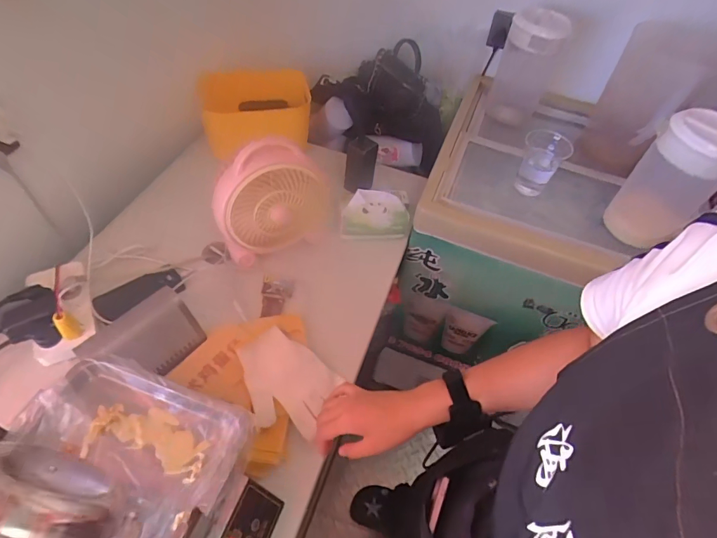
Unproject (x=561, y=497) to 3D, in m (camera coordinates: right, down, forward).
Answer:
(0.125, 0.140, 0.265)

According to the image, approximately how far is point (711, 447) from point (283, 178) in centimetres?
67.9

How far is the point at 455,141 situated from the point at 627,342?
79.5 cm

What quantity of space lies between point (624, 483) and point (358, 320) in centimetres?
79.0

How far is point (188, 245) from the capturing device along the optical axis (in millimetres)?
1208

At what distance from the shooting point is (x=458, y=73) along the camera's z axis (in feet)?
3.82

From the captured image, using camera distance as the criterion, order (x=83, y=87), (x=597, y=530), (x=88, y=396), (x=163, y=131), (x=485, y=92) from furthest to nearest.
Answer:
(x=485, y=92), (x=163, y=131), (x=83, y=87), (x=88, y=396), (x=597, y=530)

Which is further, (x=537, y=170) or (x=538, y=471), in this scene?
(x=537, y=170)

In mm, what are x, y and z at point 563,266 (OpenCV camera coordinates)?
(392, -4, 824)

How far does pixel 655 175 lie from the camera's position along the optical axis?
0.78 m

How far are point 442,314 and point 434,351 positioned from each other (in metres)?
0.18

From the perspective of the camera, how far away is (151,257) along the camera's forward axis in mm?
861

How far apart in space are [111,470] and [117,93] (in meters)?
0.71

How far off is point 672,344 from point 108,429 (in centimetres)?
60.5

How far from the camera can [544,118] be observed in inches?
41.57

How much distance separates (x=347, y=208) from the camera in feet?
2.91

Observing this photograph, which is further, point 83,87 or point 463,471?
point 83,87

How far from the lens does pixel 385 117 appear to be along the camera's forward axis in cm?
108.6

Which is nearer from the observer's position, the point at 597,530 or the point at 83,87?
the point at 597,530

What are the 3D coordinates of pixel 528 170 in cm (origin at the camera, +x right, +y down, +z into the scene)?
(35.1, -20.3, 89.3)

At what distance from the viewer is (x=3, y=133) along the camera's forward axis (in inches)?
26.33

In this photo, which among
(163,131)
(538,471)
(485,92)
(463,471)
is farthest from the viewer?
(485,92)

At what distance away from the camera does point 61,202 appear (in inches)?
31.70
